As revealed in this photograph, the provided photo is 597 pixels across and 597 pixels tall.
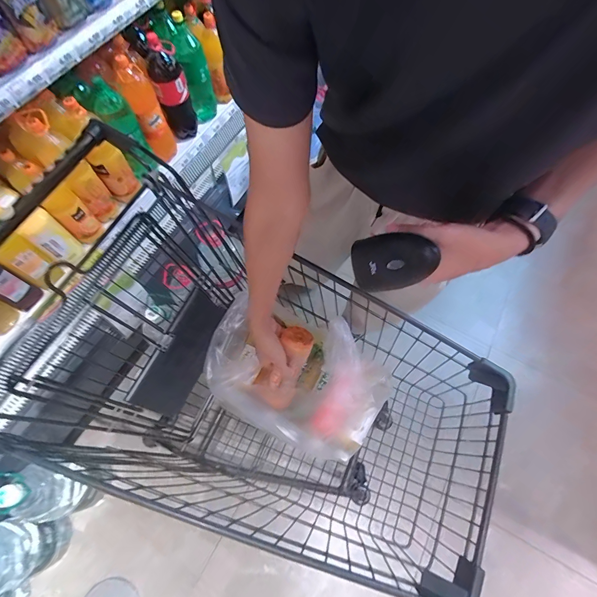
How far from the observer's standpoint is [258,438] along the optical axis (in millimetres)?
801

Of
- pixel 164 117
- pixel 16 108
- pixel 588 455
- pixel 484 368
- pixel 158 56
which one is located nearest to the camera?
pixel 484 368

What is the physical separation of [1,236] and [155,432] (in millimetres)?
482

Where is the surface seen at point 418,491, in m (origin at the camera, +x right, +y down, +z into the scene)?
(0.259, 0.415, 0.707)

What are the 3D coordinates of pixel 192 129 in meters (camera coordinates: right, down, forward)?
(-0.372, -0.595, 1.158)

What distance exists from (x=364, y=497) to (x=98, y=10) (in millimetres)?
1301

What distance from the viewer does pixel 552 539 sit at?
1.063 meters

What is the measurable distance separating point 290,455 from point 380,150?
0.683 metres

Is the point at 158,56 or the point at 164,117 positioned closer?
the point at 158,56

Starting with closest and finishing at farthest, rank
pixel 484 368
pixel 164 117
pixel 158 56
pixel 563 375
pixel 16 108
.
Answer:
pixel 484 368, pixel 16 108, pixel 158 56, pixel 164 117, pixel 563 375

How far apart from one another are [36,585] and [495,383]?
1.359 metres

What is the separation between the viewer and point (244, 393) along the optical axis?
0.711 m

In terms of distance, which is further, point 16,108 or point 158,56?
point 158,56

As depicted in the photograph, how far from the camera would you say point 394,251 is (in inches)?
14.17

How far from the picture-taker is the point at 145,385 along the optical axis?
0.640m

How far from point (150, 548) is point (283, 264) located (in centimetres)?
106.7

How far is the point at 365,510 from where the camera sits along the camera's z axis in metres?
0.723

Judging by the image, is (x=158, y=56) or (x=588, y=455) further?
(x=588, y=455)

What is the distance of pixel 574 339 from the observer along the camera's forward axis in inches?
54.70

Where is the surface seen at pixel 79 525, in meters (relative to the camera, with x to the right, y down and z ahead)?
(-0.683, 0.708, 1.029)

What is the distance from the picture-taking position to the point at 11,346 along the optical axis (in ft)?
2.912

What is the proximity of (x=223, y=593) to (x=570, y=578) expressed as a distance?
3.469 ft

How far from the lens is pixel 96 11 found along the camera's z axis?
79.1 centimetres
